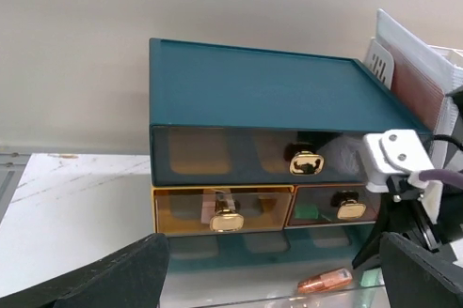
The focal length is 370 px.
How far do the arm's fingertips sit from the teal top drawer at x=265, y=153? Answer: I estimate 0.262 m.
